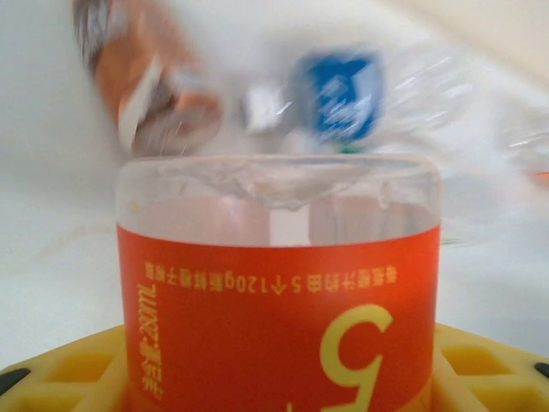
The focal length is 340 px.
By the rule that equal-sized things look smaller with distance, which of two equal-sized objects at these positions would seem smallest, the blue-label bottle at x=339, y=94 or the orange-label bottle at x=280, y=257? The blue-label bottle
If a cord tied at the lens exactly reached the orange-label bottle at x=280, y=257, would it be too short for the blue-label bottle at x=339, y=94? Yes
